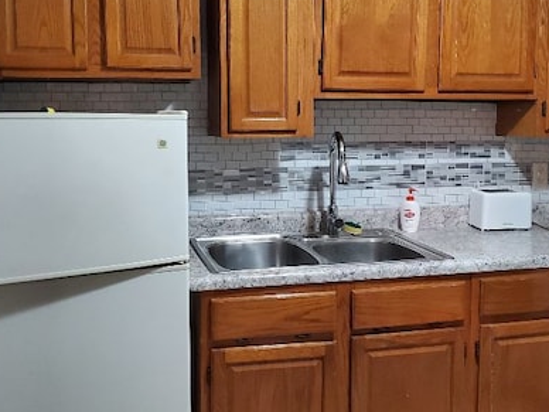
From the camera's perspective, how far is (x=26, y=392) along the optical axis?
1619 mm

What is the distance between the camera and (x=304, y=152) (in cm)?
250

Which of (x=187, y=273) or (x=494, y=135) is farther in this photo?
(x=494, y=135)

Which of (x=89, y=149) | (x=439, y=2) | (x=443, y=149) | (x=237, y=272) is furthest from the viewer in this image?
(x=443, y=149)

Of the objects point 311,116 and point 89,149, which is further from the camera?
point 311,116

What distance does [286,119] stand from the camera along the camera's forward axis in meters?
2.16

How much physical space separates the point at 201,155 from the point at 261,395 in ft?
3.17

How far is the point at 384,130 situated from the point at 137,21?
1.14 m

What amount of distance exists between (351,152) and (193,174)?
68cm

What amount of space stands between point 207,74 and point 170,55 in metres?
0.34

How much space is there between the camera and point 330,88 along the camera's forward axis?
2.19m

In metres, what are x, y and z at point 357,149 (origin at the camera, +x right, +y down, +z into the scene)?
(0.36, -0.24, 2.54)

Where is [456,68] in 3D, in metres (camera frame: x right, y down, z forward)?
(0.71, -0.54, 2.30)

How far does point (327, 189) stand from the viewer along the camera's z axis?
8.31ft

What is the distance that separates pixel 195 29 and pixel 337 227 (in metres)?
0.96

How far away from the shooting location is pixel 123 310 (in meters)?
1.68

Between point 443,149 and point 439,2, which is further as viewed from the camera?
point 443,149

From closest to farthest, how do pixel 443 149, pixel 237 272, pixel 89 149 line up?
1. pixel 89 149
2. pixel 237 272
3. pixel 443 149

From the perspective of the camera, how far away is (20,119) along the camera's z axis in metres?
1.48

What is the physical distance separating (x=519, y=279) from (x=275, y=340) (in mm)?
887

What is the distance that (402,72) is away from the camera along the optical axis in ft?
7.39

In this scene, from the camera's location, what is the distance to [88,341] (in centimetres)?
166

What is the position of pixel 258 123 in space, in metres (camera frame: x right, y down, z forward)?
(-0.06, -0.30, 2.14)
